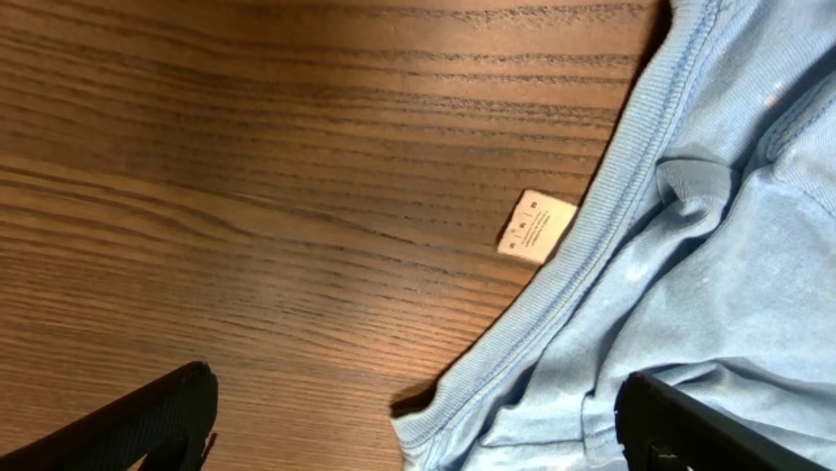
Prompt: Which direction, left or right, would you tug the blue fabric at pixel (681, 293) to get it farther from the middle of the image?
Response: right

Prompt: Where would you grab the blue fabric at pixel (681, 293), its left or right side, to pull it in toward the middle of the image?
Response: left

